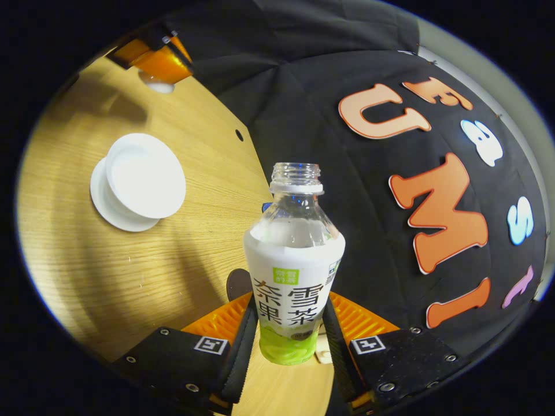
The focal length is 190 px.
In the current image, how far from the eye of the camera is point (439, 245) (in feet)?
1.215

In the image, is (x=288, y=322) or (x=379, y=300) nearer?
(x=288, y=322)

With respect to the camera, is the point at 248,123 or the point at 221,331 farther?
the point at 248,123

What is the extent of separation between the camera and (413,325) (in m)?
0.351

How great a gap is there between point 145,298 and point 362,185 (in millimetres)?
567

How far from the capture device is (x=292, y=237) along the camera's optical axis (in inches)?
3.51

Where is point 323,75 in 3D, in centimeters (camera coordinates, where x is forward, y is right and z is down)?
(58.1, 18.4, -64.9)

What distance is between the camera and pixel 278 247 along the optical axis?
0.284 feet

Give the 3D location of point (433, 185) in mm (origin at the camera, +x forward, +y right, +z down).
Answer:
(402, 458, -80)

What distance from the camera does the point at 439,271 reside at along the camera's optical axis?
1.169 feet

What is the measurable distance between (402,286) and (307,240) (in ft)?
1.746

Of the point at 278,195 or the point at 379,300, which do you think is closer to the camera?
the point at 278,195

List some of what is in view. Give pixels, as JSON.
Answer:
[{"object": "teacup", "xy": [145, 176]}]

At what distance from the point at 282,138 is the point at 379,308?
0.728m

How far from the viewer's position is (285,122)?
62.6cm

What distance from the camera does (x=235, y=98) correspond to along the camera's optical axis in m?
0.603

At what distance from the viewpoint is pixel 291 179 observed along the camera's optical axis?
94 mm

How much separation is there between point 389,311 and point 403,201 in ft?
1.276
